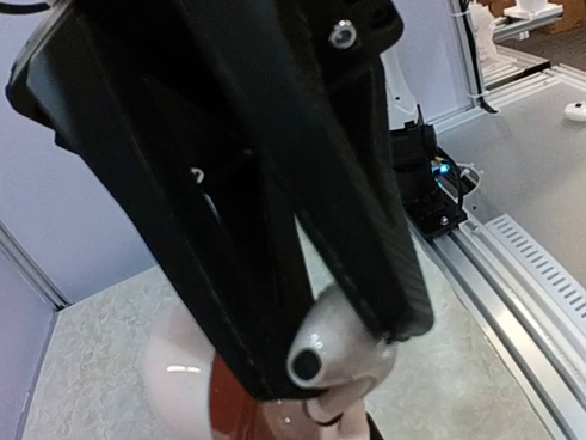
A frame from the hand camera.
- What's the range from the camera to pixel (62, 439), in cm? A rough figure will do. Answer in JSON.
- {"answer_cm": 48}
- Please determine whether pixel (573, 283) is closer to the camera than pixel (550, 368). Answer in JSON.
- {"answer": false}
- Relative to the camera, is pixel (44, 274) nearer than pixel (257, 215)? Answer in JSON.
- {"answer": false}
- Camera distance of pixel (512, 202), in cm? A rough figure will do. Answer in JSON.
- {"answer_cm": 52}
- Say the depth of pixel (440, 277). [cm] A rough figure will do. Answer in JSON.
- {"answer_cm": 47}
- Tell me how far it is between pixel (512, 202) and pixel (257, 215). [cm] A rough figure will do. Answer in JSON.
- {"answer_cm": 54}
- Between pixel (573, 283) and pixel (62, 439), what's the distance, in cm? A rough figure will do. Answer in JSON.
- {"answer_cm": 72}
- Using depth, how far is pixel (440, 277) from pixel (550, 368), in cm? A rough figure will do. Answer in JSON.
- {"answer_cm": 18}
